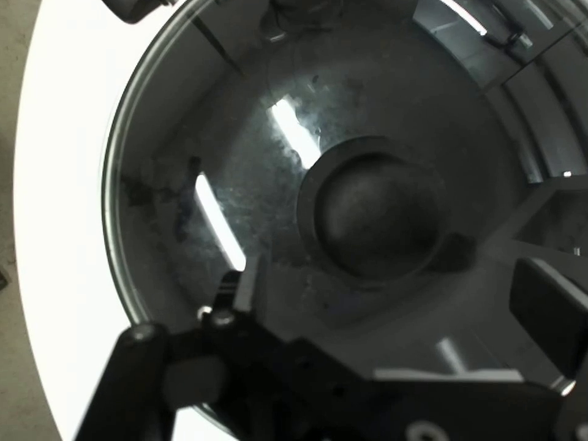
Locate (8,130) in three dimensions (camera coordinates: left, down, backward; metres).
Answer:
(0.678, -0.215, -1.085)

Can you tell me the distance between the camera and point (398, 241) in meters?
0.27

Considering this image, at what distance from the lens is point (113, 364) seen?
0.10 metres

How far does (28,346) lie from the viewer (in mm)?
1128

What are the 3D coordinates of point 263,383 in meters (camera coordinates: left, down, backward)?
(0.006, 0.034, -0.094)

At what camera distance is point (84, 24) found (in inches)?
12.59

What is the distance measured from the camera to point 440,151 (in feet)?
0.89

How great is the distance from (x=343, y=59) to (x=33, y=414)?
1.25 meters

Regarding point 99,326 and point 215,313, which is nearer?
point 215,313

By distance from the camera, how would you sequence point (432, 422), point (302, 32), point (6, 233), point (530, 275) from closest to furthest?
point (432, 422)
point (530, 275)
point (302, 32)
point (6, 233)

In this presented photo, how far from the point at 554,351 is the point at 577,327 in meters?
0.01

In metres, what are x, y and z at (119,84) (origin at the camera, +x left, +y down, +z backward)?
(0.124, -0.097, -0.323)

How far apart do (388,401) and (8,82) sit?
1.26 meters

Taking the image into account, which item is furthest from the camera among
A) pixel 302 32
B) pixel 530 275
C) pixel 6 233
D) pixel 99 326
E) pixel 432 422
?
pixel 6 233

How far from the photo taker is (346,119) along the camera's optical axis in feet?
0.91

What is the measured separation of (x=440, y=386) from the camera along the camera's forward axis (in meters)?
0.09

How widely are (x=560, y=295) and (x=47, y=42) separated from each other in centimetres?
35.2

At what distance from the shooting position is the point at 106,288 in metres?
0.34

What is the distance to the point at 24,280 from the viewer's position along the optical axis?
1.128ft

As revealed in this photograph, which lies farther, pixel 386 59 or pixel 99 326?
pixel 99 326

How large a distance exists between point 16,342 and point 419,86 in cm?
121.3

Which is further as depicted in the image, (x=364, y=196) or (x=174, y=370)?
(x=364, y=196)

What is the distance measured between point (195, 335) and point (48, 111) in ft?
0.93
